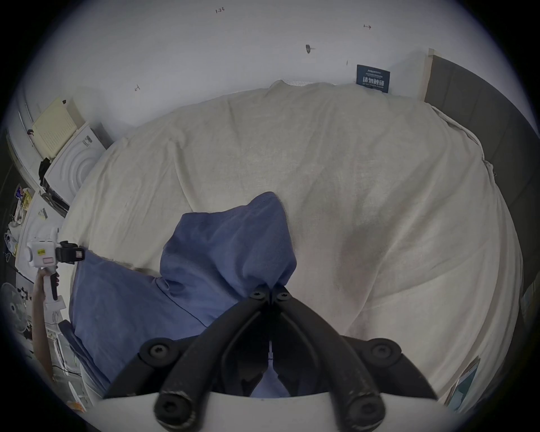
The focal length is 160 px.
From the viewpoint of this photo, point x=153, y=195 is 25.8cm away.
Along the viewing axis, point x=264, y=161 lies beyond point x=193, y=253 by 8.0cm.
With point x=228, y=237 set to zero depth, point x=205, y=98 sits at 47.4cm.
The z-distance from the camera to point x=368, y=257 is 14.3cm.
